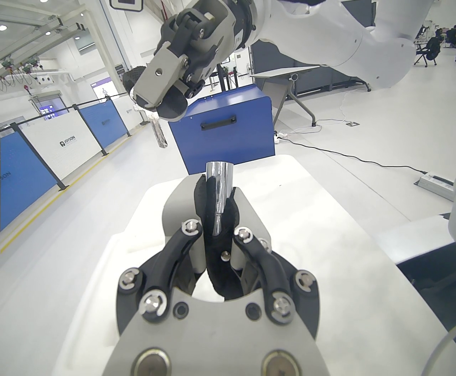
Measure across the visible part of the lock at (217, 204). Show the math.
True size ≈ 5.1 cm
Opposite edges: (217, 235), (219, 161)
Size in the image = √((219 - 217)² + (235 - 161)²) = 74 px
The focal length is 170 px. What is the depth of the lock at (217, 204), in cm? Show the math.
Distance = focal length · true size / size in the image = 170 · 5.1 / 74 = 11.7 cm
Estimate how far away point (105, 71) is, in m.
4.835
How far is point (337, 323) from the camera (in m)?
0.221
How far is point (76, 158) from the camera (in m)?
3.200
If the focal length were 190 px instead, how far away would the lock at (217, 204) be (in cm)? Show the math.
Distance = focal length · true size / size in the image = 190 · 5.1 / 74 = 13.1 cm
